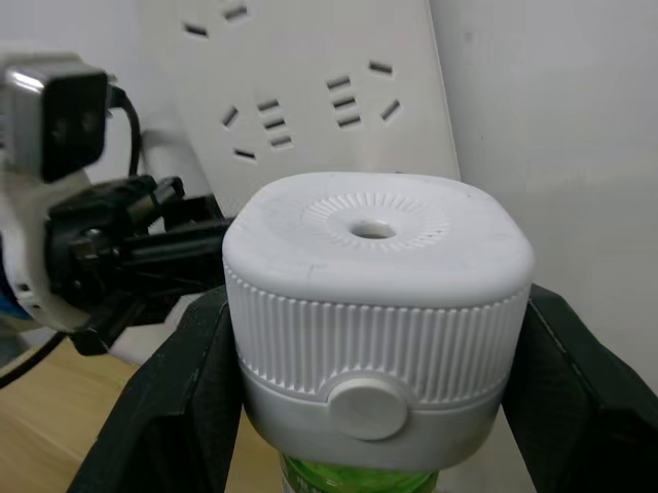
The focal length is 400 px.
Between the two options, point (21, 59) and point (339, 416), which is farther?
point (21, 59)

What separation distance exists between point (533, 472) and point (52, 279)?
6.44 inches

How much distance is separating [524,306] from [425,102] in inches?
3.94

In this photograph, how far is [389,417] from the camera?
65mm

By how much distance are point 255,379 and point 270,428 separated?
10 millimetres

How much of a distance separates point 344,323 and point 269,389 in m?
0.021

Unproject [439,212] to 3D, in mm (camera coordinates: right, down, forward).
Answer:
(23, -8, 84)

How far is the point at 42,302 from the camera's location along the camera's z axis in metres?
0.149

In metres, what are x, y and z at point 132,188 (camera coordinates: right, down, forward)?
(-0.084, -0.026, 0.168)

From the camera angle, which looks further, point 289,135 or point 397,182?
point 289,135

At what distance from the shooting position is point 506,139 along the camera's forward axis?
0.162 metres

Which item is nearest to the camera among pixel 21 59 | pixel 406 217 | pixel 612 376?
pixel 612 376

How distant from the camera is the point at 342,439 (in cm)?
7.0

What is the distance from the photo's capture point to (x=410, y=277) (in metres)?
0.060

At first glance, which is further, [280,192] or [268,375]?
[280,192]

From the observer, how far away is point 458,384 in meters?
0.065

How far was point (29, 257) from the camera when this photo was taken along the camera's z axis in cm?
14.4

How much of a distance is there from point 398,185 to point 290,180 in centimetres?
2.6

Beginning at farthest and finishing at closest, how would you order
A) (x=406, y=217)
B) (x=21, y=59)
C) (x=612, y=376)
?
1. (x=21, y=59)
2. (x=406, y=217)
3. (x=612, y=376)

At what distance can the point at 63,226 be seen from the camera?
5.83 inches

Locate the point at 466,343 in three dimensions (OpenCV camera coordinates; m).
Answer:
(0.021, 0.015, 0.063)

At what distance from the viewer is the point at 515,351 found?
7.8 cm

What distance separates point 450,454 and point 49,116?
157mm
